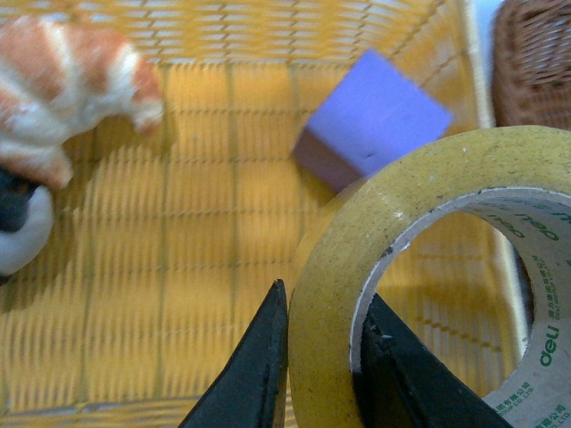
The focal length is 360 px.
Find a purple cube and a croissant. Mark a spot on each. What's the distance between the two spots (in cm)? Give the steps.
Purple cube: at (375, 116), depth ≈ 18.1 cm
Croissant: at (62, 88), depth ≈ 18.4 cm
Gap in the image plane ≈ 16.3 cm
Depth gap = 18.4 − 18.1 = 0.3 cm
Total distance = √(gap in the image plane² + depth gap²) = √(16.3² + 0.3²) = 16.3 cm
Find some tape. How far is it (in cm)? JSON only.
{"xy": [418, 177], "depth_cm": 8.2}
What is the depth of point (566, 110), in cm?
25.6
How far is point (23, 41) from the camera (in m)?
0.17
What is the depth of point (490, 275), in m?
0.19
